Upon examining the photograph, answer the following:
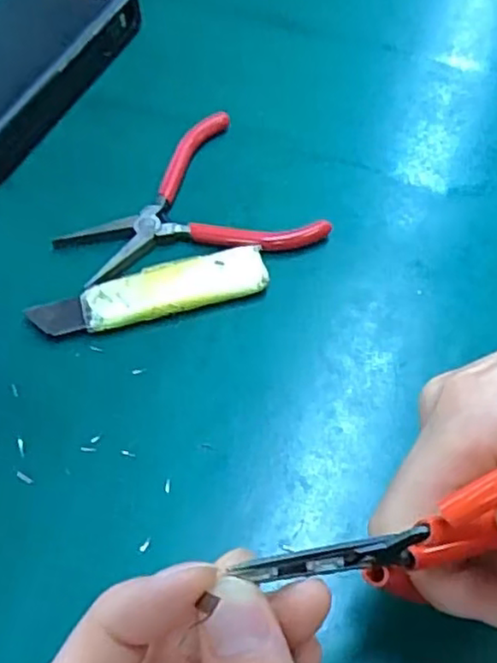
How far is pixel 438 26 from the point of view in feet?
1.405

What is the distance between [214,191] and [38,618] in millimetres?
212

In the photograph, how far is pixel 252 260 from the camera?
315 millimetres

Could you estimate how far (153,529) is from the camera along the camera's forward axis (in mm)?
252

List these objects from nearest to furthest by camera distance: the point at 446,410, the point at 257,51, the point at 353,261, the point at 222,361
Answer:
the point at 446,410
the point at 222,361
the point at 353,261
the point at 257,51

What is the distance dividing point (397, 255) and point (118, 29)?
0.719 ft

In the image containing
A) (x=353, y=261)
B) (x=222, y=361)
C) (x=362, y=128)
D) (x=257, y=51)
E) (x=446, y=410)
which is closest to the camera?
(x=446, y=410)

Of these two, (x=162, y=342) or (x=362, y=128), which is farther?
(x=362, y=128)

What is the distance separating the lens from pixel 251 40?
42.4 cm

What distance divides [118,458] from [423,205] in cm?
19.4

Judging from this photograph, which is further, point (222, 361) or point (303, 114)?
point (303, 114)

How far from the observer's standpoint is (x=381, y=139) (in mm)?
371

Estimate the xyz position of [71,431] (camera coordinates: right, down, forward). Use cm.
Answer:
(-7.1, 4.1, 27.6)

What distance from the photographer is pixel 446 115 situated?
38.2cm

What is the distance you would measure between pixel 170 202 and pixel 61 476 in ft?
0.476

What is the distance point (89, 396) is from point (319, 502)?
10.4 cm

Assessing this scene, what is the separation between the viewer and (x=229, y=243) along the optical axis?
0.324m

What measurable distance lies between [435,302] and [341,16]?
0.217 meters

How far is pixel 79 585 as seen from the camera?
0.243 m

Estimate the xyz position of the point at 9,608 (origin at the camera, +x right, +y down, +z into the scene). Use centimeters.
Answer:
(-8.4, 9.8, 23.9)

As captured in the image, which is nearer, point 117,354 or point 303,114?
point 117,354

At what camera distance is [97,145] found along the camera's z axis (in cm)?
36.4

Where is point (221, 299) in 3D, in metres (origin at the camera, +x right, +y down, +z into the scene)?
(-0.012, -0.014, 0.305)
